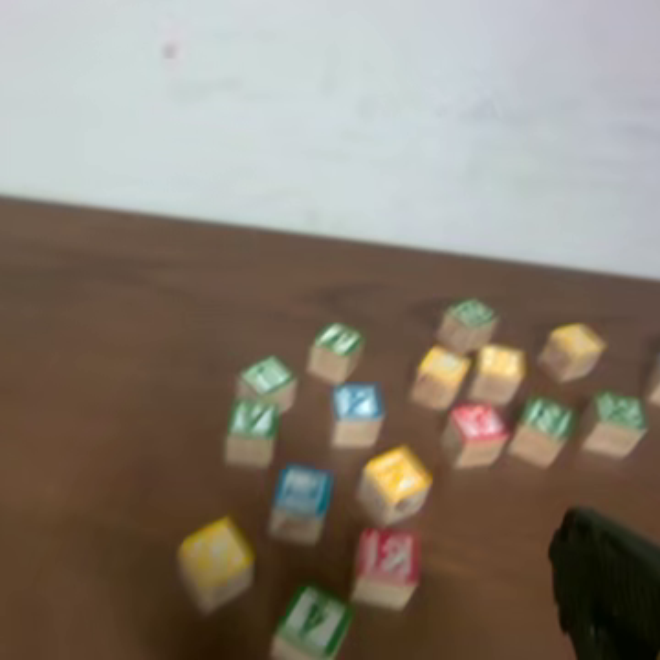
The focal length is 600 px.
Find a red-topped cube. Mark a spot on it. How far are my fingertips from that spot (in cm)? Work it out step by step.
Where the fingertips would meet: pixel (255, 541), depth ≈ 9.5 cm
Red-topped cube: pixel (389, 549), depth ≈ 33.1 cm
Forward = object depth − fingertip depth = 33.1 − 9.5 = 23.6 cm
Right of the fingertips ≈ 7.2 cm
Down from the fingertips ≈ 8.8 cm
Straight-line distance = √(forward² + right² + down²) = √(23.6² + 7.2² + 8.8²) = 26.2 cm
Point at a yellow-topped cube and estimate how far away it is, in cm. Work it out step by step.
Pixel: (213, 550)
Edge pixels: (198, 532), (234, 596)
Size in the image = √((234 − 198)² + (596 − 532)²) = 73 px
Real size ≈ 4.0 cm
Depth = focal length × real size / size in the image = 600 × 4.0 / 73 = 32.9 cm
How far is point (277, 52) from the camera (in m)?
0.508
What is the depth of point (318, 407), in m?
0.444
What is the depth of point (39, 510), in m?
0.371
